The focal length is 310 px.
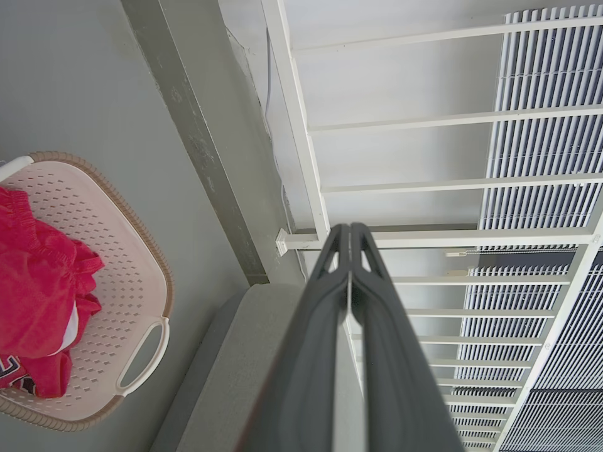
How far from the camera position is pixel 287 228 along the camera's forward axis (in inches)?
45.02

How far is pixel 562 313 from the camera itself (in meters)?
0.936

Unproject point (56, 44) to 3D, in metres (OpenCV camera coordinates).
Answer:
(-0.357, -0.265, 0.456)

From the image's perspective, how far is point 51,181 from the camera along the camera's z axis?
375 millimetres

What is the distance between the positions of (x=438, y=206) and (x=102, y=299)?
1.000m

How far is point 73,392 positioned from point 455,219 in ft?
3.646

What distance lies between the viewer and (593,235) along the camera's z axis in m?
0.766

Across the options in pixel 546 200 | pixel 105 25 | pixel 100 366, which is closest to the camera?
pixel 100 366

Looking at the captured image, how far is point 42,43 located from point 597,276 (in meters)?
1.523

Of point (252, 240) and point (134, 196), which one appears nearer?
point (134, 196)

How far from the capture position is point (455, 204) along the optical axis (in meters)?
1.040

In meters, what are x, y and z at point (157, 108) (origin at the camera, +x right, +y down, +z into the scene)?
(-0.294, -0.242, 0.649)

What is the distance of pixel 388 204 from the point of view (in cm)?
110.9

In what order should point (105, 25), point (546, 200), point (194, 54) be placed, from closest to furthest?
point (105, 25) → point (194, 54) → point (546, 200)

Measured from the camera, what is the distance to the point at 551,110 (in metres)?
0.614

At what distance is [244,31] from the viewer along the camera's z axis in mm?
836

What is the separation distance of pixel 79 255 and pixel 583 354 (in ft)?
5.617

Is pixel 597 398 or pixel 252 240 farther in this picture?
pixel 597 398

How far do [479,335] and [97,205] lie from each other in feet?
4.486

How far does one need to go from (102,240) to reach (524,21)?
2.929 ft

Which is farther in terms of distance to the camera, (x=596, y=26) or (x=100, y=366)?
(x=596, y=26)

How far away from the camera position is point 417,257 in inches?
45.88

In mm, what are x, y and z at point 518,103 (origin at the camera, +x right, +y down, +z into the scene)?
(532, -301, 675)
